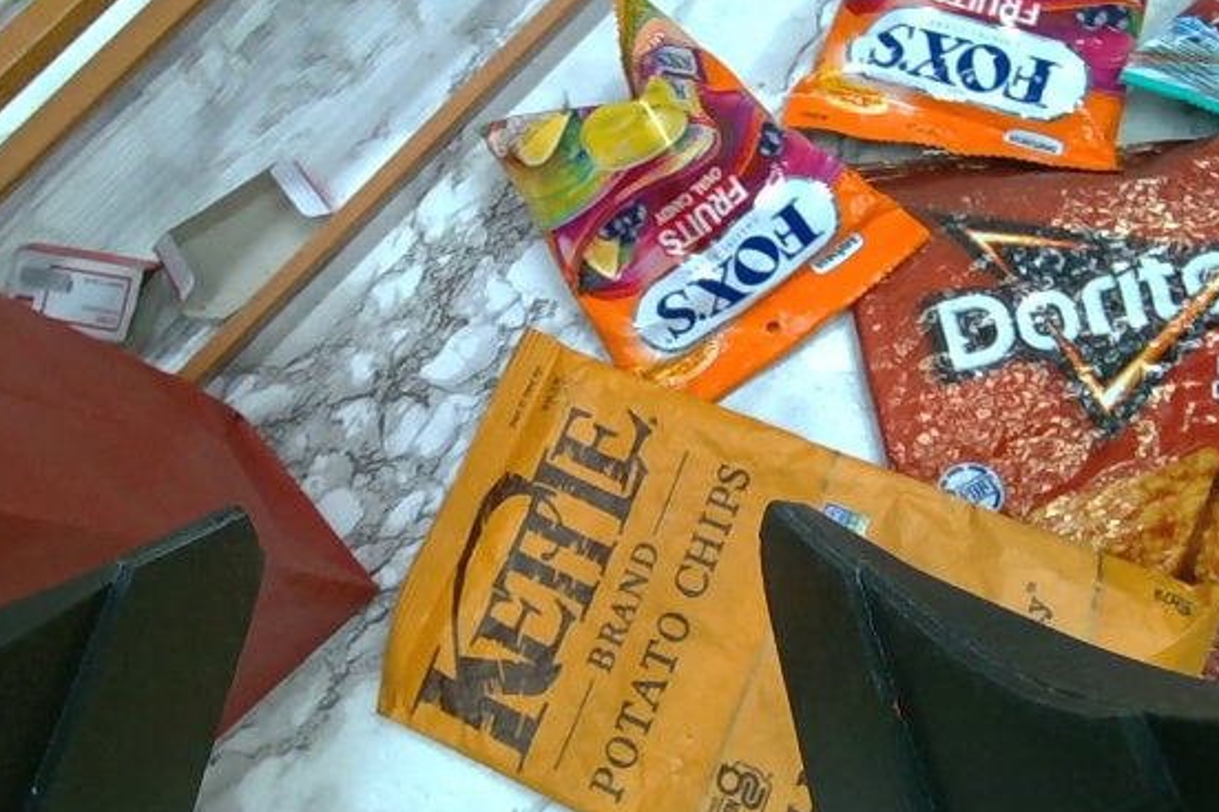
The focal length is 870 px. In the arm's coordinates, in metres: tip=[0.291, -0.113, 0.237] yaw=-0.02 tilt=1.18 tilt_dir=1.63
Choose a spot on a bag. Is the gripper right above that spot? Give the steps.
Bag: at (582, 642)
Where the gripper would land: (624, 615)
Gap right in the picture ≈ -0.017 m
Gap up in the picture ≈ -0.010 m
Picture right, in the arm's axes = (cos(yaw), sin(yaw)) = (cos(-0.02), sin(-0.02)) = (1.000, -0.020)
Picture up, in the arm's axes = (-sin(yaw), cos(yaw)) = (0.020, 1.000)
Move = gap right × picture right + gap up × picture up = -0.017 × (1.000, -0.020) + (-0.010) × (0.020, 1.000) = (-0.017, -0.010) m
Target = tip + move = (0.291, -0.113) + (-0.017, -0.010) = (0.274, -0.123) m
Length of the move = √((-0.017)² + (-0.010)²) = 0.01972 m
Lined up (within 0.02 m)? 0.01972 < 0.02, so yes
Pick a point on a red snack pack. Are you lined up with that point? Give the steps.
Red snack pack: at (1060, 348)
Where the gripper would land: (624, 615)
Gap right in the picture ≈ 0.172 m
Gap up in the picture ≈ 0.094 m
Picture right, in the arm's axes = (cos(yaw), sin(yaw)) = (cos(-0.02), sin(-0.02)) = (1.000, -0.020)
Picture up, in the arm's axes = (-sin(yaw), cos(yaw)) = (0.020, 1.000)
Move = gap right × picture right + gap up × picture up = 0.172 × (1.000, -0.020) + 0.094 × (0.020, 1.000) = (0.174, 0.091) m
Target = tip + move = (0.291, -0.113) + (0.174, 0.091) = (0.465, -0.022) m
Length of the move = √(0.174² + 0.091²) = 0.196 m
Lined up (within 0.02 m)? 0.196 ≥ 0.02, so no
